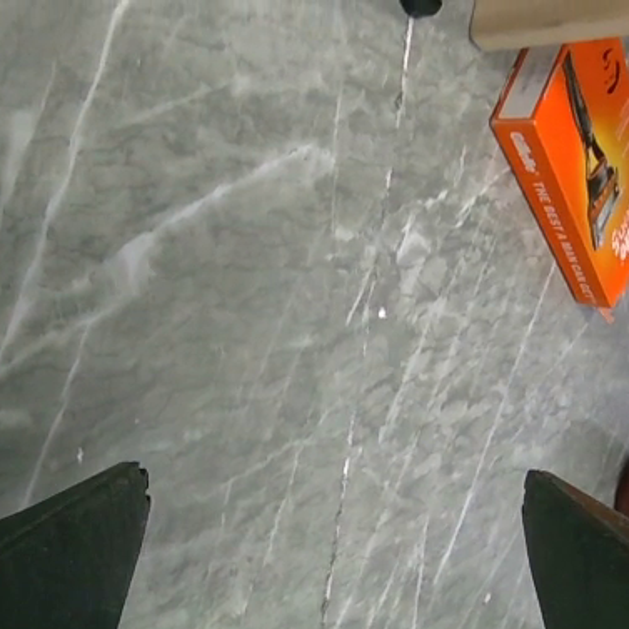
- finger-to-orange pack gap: 10.6 inches
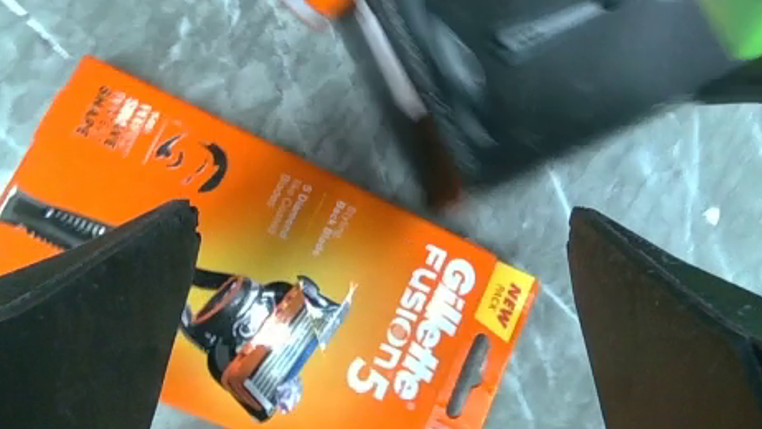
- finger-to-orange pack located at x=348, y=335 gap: 4.6 inches
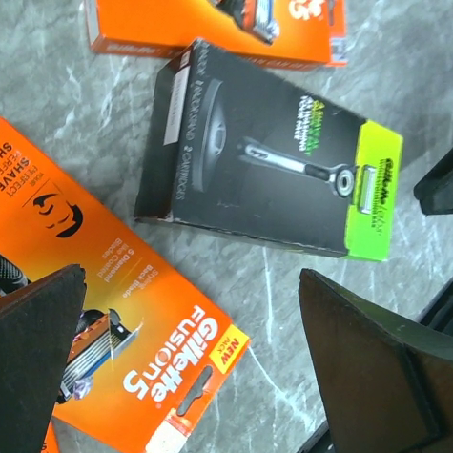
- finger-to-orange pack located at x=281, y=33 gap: 7.7 inches
